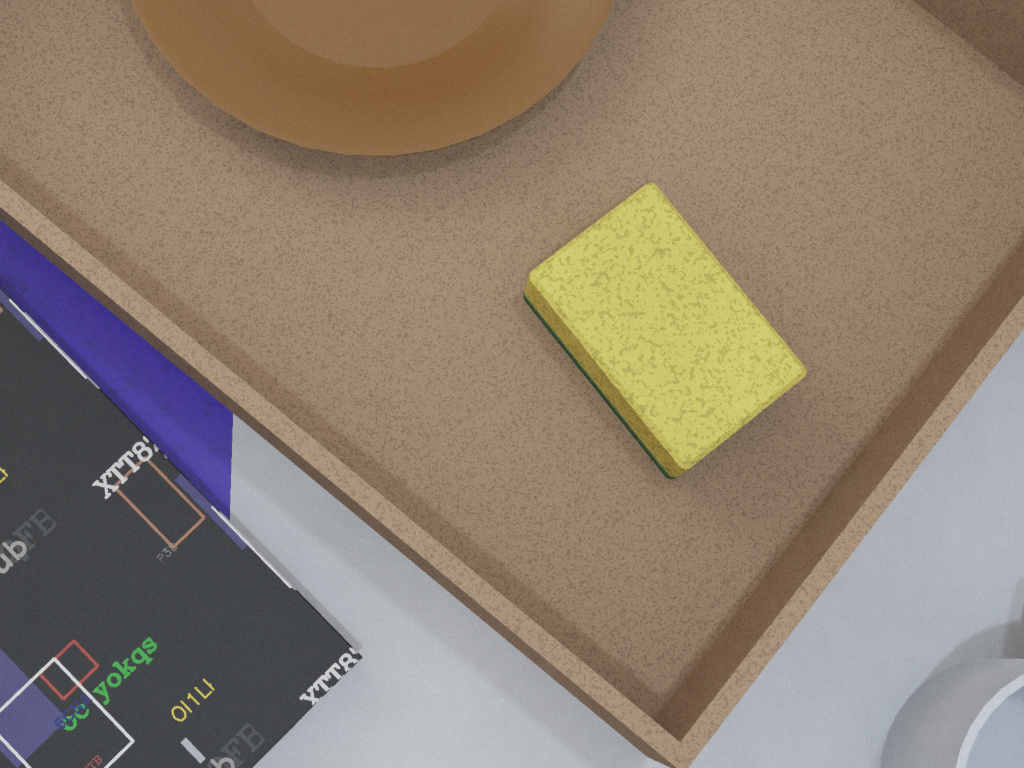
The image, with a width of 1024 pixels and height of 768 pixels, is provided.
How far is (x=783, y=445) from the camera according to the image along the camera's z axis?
0.565 metres

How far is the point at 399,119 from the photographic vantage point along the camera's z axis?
0.560 m

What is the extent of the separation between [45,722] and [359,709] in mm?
107

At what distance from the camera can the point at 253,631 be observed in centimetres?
52.2

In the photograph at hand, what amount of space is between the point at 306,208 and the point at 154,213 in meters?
0.056

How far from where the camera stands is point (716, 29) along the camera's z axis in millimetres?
591

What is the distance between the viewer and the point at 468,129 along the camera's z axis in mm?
554

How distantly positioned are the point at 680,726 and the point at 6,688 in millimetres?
226

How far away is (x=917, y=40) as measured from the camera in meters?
0.596

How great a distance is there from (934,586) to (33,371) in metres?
0.334

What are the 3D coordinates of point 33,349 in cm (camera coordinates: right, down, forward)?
(-16.8, -1.2, 53.4)

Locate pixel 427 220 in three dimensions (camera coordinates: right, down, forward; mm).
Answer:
(-32, -61, 571)

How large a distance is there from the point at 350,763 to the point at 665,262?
20.9 centimetres

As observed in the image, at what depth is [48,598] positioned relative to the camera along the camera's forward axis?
1.706 ft

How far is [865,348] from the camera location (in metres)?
0.573

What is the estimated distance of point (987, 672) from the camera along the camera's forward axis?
514 millimetres

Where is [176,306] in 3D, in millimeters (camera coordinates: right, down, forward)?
(-123, -28, 559)

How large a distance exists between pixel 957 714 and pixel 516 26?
294mm
